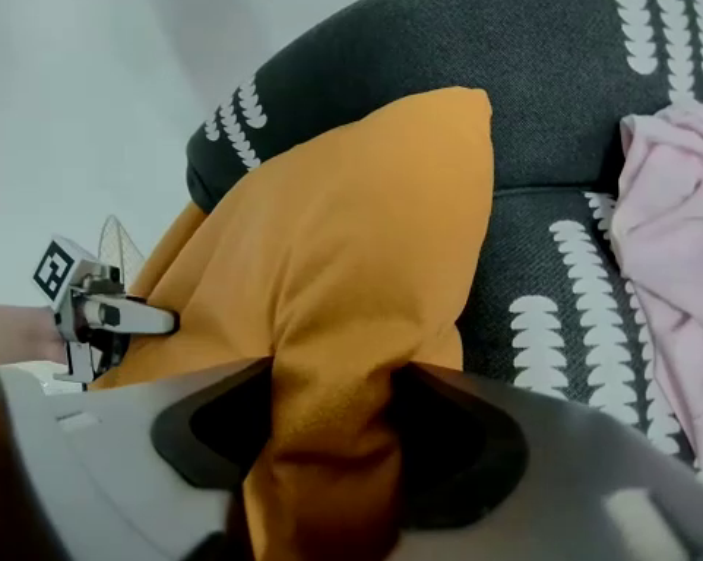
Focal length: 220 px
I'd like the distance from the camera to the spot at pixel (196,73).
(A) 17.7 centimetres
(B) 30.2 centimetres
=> (B) 30.2 centimetres
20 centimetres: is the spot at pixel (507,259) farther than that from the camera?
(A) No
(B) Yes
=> (B) Yes
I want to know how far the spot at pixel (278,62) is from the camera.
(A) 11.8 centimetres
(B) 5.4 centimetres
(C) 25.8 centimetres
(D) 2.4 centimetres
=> (C) 25.8 centimetres
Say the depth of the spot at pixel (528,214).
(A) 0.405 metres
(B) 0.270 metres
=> (B) 0.270 metres
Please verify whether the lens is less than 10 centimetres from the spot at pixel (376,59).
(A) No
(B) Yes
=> (A) No
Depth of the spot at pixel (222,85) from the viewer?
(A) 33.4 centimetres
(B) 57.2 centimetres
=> (A) 33.4 centimetres
